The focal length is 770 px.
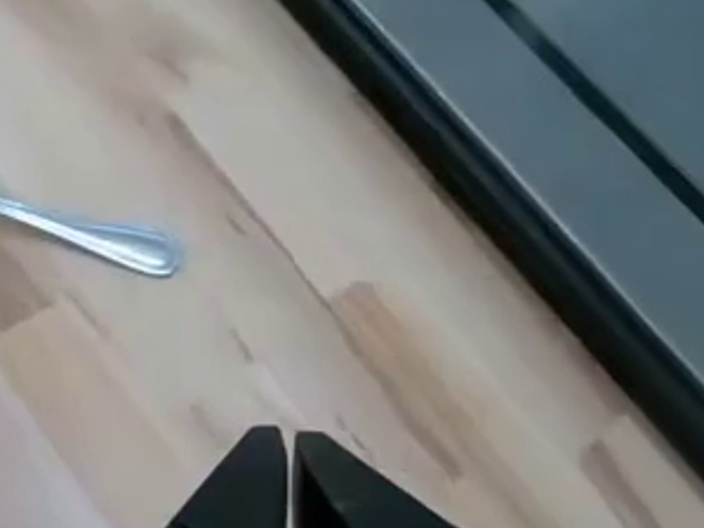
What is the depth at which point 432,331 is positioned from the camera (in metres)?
0.349

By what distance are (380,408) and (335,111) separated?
0.155 m

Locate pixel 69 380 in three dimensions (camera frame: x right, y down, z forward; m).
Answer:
(-0.106, 0.043, 0.272)

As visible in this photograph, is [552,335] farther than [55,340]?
Yes

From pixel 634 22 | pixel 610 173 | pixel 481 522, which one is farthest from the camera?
pixel 634 22

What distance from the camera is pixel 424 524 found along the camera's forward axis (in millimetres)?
75

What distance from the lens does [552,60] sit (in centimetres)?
200.8

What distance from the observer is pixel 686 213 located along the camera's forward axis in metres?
1.902

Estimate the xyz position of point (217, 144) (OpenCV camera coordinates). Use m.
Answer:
(-0.063, -0.055, 0.355)

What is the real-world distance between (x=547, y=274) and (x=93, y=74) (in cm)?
23.1

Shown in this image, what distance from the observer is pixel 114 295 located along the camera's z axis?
0.974 feet

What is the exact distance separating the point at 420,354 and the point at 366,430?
0.046 m

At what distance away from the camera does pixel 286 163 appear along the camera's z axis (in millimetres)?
365

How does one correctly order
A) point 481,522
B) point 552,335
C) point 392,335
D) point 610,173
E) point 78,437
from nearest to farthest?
point 78,437
point 481,522
point 392,335
point 552,335
point 610,173

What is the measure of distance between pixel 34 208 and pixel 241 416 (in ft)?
0.395

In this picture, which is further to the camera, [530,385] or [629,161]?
[629,161]

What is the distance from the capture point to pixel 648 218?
1845 millimetres

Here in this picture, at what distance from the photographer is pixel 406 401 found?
0.326m

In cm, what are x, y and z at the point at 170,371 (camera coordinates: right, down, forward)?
(-7.1, 4.2, 29.1)

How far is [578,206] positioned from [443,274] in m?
1.483

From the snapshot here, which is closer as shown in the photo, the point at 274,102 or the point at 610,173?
the point at 274,102

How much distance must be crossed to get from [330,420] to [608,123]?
1805mm

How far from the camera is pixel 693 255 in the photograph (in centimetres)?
183.5
